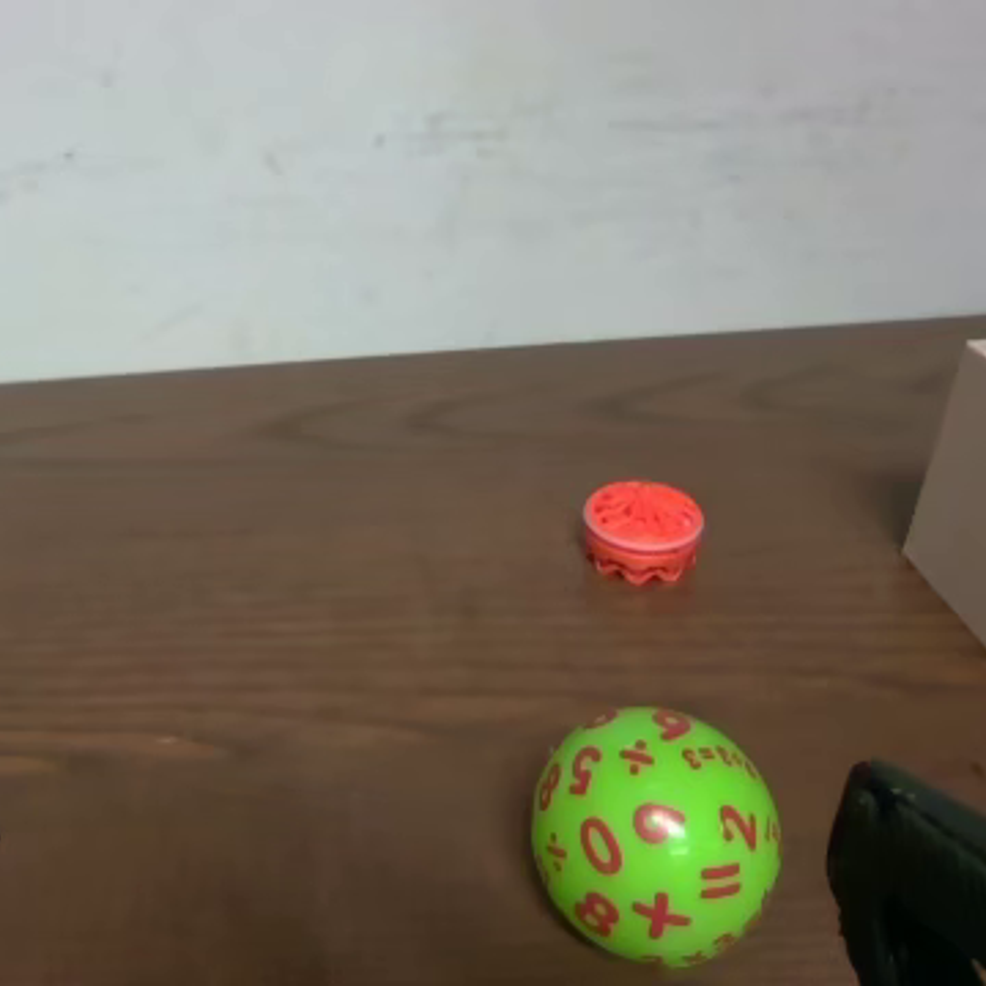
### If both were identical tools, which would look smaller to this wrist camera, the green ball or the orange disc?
the orange disc

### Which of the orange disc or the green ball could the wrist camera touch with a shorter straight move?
the green ball

